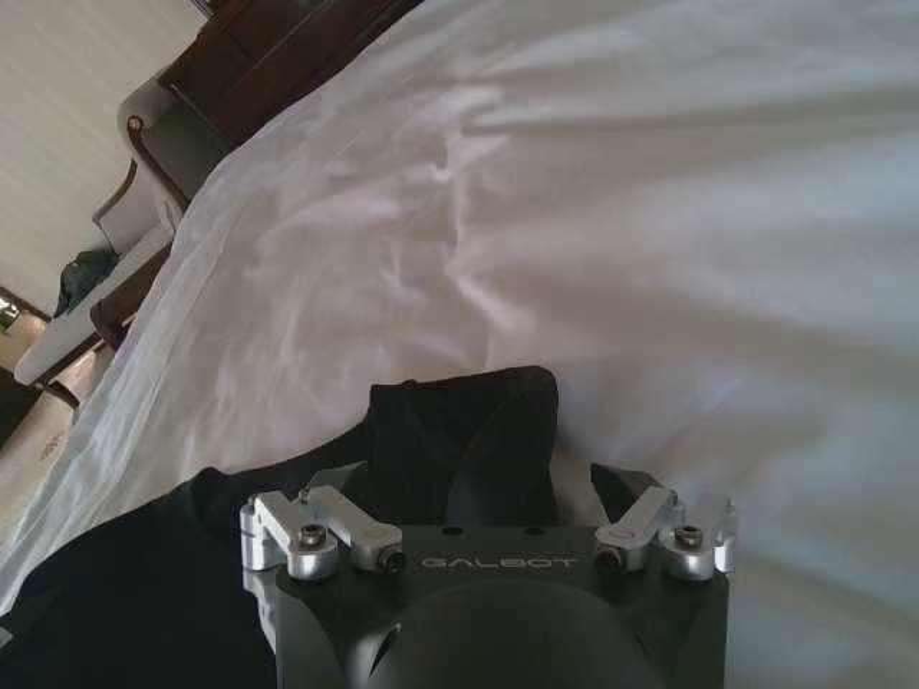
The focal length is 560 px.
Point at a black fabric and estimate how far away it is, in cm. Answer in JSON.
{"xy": [91, 266], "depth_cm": 325.0}
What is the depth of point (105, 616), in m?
0.335
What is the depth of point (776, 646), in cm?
16.6
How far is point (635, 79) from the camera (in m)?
0.379
